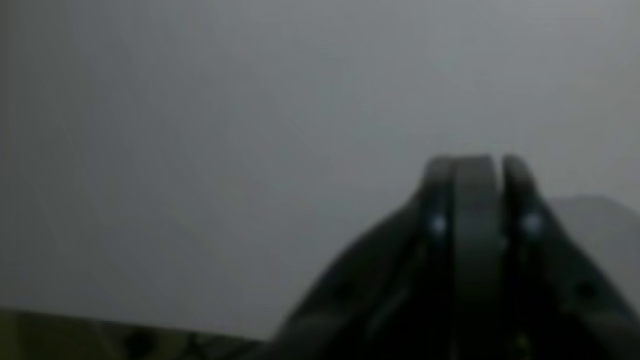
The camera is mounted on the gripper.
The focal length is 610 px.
Q1. Which is closer to where the photo was taken from, the point at x=352, y=269 or the point at x=629, y=200? Reply in plain English.
A1. Comparing the point at x=352, y=269 with the point at x=629, y=200, the nearer to the camera is the point at x=352, y=269.

Q2. Distance of the point at x=192, y=204 from the lens? Reply in plain English.
A2. The photo places the point at x=192, y=204 at a depth of 0.21 m.

Q3. Quick one: the point at x=205, y=278 nearer the lens than the point at x=560, y=153? Write 1 for yes and 0 for no.
A3. 0

